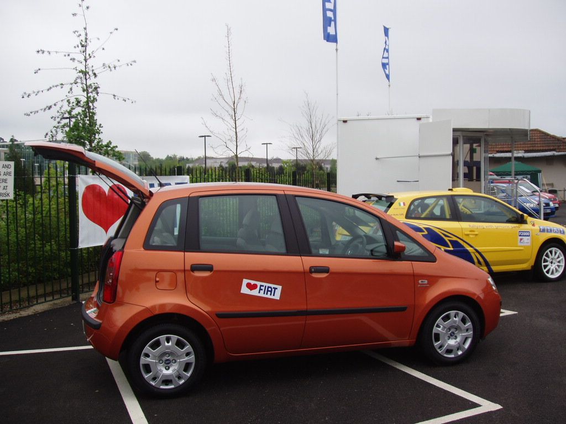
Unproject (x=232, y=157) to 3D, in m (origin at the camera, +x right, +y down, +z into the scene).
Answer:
(-1.66, -1.81, 16.45)

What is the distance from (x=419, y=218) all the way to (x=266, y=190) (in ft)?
13.4

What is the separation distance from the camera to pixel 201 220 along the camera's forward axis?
407 cm

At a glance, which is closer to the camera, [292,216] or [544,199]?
[292,216]

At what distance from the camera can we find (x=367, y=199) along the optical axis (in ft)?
28.9

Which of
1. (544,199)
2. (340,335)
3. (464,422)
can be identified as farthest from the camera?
(544,199)

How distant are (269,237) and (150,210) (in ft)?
3.27

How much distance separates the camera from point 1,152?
51.3 feet

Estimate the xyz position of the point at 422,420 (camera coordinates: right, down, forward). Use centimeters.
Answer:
(101, 151, 359)

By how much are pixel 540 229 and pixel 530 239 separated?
252mm

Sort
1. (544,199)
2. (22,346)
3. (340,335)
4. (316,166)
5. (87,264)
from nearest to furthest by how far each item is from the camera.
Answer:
1. (340,335)
2. (22,346)
3. (87,264)
4. (544,199)
5. (316,166)

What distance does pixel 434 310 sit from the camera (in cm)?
451

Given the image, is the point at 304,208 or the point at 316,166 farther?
the point at 316,166

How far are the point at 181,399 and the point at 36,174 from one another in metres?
5.04

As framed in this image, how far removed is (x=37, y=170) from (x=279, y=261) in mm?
5043

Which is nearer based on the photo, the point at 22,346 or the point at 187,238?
the point at 187,238

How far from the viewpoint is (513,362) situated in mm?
4672

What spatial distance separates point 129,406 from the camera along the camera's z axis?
153 inches

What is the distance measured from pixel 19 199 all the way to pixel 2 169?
5.25 ft

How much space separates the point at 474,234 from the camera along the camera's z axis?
761 cm

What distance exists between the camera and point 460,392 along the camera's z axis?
4051mm

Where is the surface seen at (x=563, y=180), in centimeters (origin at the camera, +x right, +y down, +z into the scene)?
(2031, -230, 3591)

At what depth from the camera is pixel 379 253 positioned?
4.40 meters
